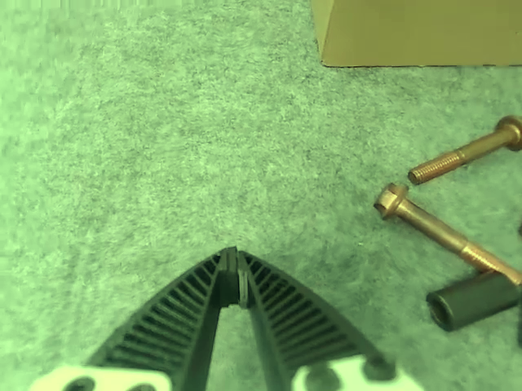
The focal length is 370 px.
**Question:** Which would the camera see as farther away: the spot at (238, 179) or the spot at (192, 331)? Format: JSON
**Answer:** {"estimate": "spot at (238, 179)"}

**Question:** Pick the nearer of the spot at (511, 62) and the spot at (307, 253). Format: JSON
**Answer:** {"estimate": "spot at (307, 253)"}

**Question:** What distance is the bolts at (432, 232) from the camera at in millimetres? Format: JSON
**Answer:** {"estimate_mm": 181}

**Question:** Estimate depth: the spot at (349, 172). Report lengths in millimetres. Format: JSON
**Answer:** {"estimate_mm": 205}

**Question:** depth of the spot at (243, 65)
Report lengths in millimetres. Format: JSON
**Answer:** {"estimate_mm": 242}

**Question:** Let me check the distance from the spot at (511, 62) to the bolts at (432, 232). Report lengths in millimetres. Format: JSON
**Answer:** {"estimate_mm": 147}

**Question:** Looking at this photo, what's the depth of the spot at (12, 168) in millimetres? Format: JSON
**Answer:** {"estimate_mm": 204}

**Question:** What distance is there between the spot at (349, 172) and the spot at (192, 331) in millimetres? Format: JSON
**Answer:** {"estimate_mm": 141}

